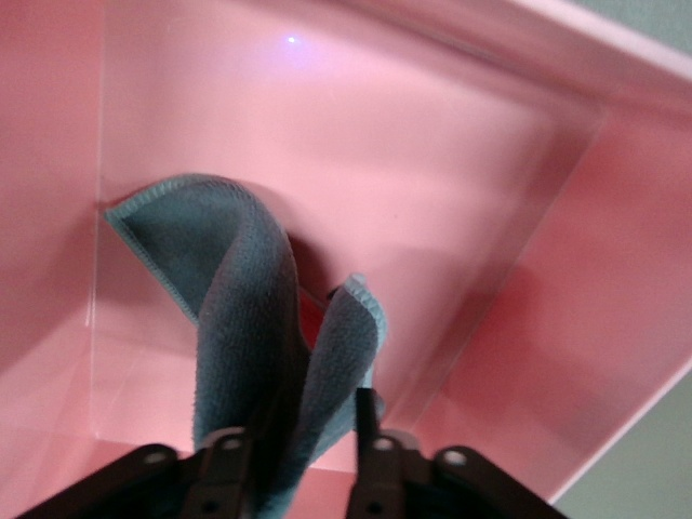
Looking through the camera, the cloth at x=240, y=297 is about 6.3 inches away.
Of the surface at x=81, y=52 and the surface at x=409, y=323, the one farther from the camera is the surface at x=409, y=323.
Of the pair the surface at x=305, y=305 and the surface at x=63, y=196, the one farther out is the surface at x=305, y=305.
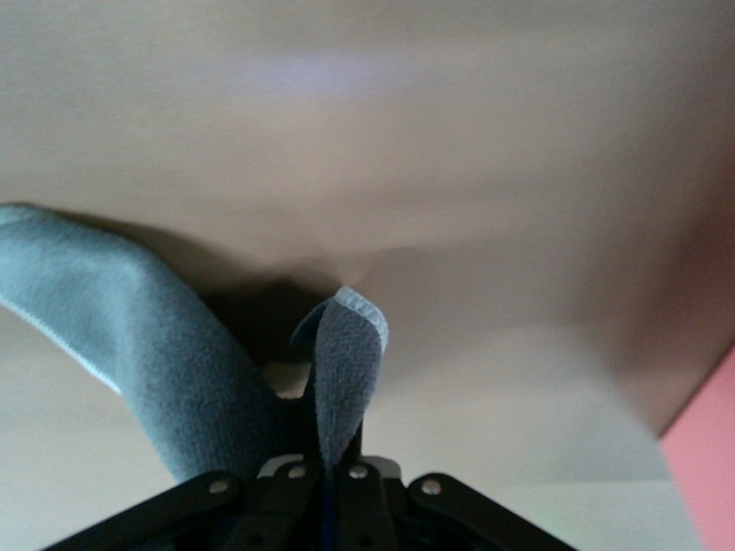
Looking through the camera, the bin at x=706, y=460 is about 8.9 inches away.
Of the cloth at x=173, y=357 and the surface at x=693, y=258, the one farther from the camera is the surface at x=693, y=258.
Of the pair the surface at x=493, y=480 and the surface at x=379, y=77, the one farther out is the surface at x=493, y=480.
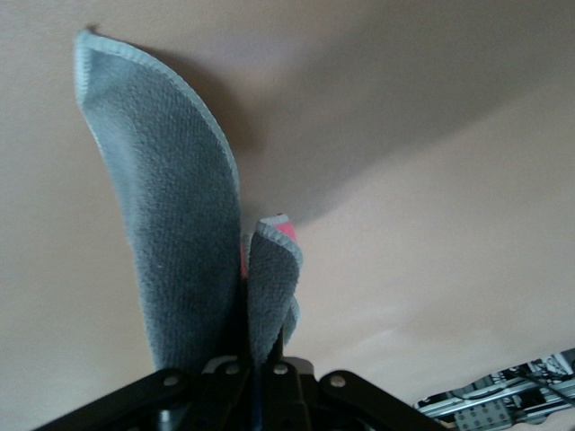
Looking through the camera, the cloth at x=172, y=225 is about 5.5 inches away.
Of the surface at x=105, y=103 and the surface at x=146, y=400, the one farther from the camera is the surface at x=105, y=103.
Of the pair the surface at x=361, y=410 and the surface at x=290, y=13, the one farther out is the surface at x=290, y=13.
